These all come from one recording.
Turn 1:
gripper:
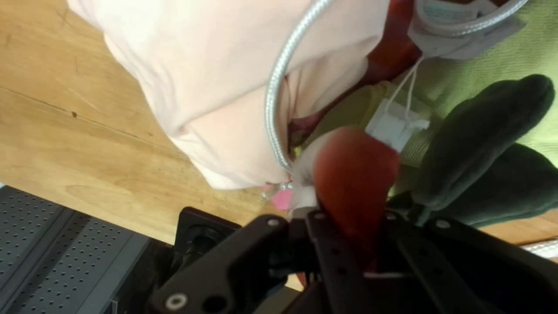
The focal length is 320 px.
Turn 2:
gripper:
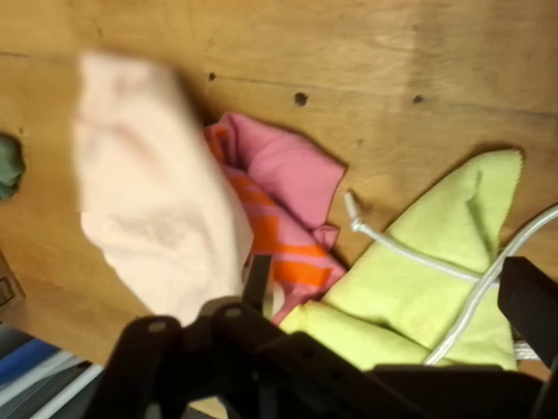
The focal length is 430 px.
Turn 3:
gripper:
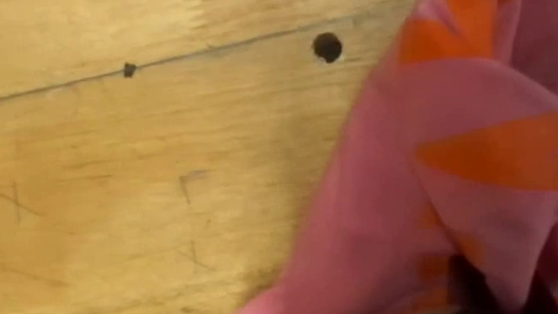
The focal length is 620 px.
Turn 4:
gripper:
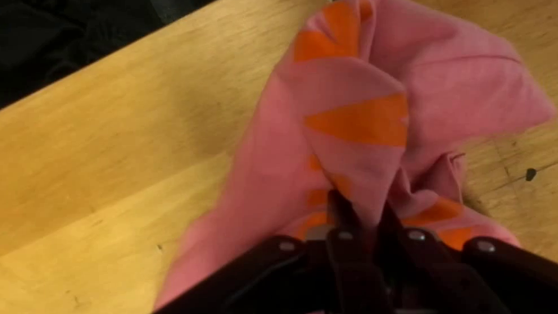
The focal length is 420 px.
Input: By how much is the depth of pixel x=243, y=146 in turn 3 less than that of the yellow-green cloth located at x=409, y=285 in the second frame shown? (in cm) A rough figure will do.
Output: 7 centimetres
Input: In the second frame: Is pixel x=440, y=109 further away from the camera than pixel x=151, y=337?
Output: Yep
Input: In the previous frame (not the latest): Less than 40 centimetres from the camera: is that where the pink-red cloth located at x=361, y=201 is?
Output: Yep
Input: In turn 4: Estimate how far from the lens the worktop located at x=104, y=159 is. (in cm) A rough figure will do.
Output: 22 centimetres
